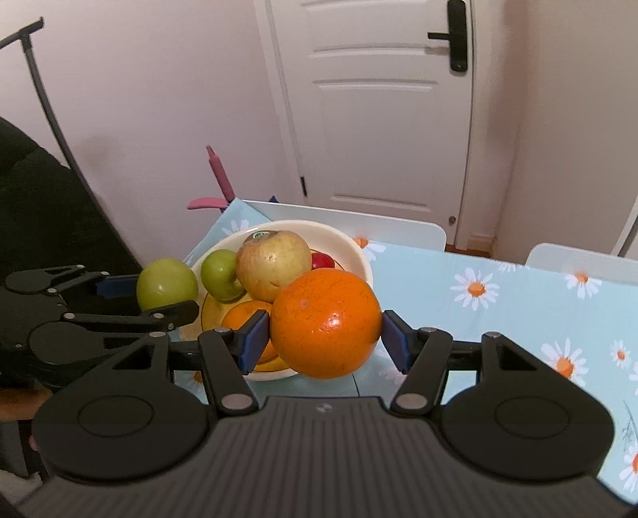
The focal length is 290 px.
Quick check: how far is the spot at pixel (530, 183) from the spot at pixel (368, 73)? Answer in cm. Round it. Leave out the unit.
70

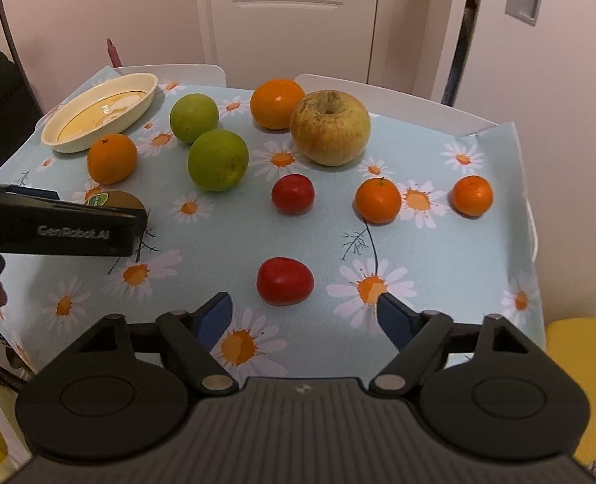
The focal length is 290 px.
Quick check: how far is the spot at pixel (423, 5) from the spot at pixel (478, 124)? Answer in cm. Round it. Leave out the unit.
88

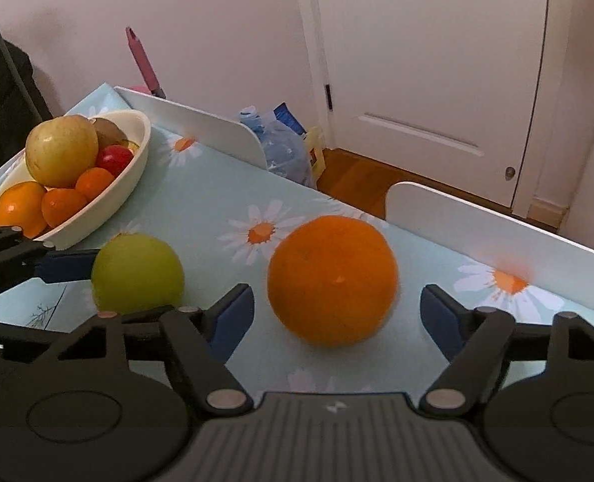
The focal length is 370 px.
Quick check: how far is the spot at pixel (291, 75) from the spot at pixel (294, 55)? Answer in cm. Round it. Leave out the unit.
8

